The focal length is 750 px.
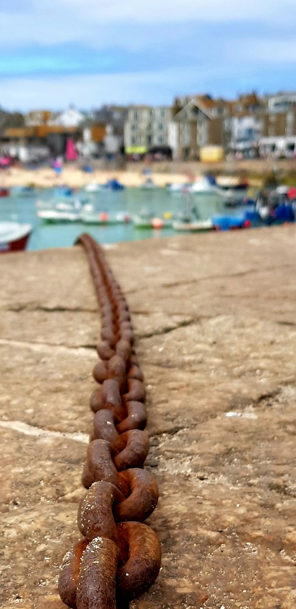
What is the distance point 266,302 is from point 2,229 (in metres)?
22.2

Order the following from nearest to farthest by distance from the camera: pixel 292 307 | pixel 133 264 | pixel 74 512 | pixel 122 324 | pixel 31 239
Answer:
1. pixel 74 512
2. pixel 122 324
3. pixel 292 307
4. pixel 133 264
5. pixel 31 239

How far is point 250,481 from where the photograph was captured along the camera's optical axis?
1766 mm

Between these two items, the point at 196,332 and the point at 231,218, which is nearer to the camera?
the point at 196,332

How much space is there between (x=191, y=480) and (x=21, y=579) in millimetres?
563

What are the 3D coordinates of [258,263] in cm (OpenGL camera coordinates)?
(71, 26, -499)

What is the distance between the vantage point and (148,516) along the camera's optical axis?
1331 mm

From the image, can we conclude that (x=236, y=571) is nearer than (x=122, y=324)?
Yes

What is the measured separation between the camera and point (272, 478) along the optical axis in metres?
1.78

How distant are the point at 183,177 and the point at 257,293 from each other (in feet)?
250

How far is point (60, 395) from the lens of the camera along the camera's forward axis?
94.1 inches

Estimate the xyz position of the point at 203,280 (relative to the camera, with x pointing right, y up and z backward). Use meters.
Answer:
(0.32, 0.14, -4.44)

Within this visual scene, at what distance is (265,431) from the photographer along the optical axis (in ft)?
6.82

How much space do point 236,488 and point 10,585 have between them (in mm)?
616

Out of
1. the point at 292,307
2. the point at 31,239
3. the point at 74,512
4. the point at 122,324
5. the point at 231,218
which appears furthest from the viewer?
the point at 31,239

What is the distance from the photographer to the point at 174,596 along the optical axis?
4.26ft

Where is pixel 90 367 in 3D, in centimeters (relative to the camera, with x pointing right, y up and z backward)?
(-21, -23, -272)

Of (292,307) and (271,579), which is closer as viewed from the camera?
(271,579)

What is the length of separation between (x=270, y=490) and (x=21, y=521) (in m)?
0.58

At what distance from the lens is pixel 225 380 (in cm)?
253

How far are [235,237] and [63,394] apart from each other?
418 centimetres

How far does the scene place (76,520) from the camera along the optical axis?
5.02 feet

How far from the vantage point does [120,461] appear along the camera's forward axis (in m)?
1.49
